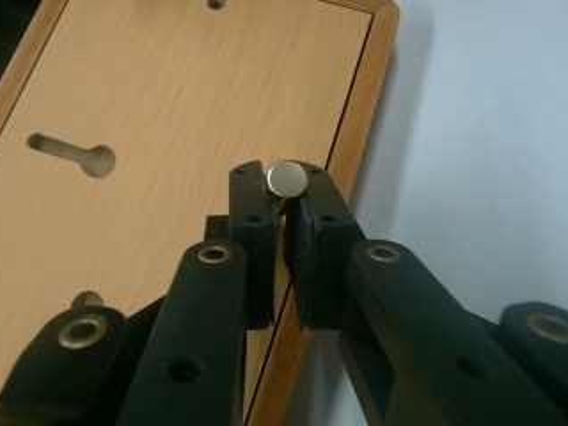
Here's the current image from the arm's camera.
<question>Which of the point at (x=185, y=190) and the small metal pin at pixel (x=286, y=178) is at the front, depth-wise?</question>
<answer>That would be the small metal pin at pixel (x=286, y=178).</answer>
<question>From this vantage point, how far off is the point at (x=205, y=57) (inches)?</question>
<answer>5.9 inches.</answer>
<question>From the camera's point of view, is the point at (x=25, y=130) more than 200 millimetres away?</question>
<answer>No.</answer>
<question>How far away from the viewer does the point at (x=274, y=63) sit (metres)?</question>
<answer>Around 0.146 metres.</answer>
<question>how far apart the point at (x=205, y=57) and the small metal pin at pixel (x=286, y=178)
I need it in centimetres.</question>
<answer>Roughly 8.2 centimetres in a straight line.</answer>
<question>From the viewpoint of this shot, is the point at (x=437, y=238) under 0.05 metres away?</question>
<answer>No.</answer>
